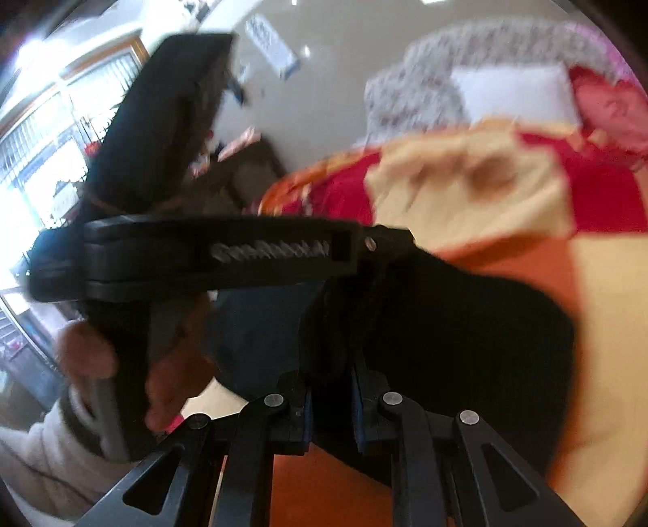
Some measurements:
(1) distance camera point x=295, y=202
a. 65 cm
b. 46 cm
Solution: b
(2) How far apart, point to point, are point x=295, y=202 and point x=359, y=122?
a. 103 cm
b. 155 cm
Solution: a
(3) Farther one, point x=417, y=106 or point x=480, y=298?
a. point x=417, y=106
b. point x=480, y=298
Solution: a
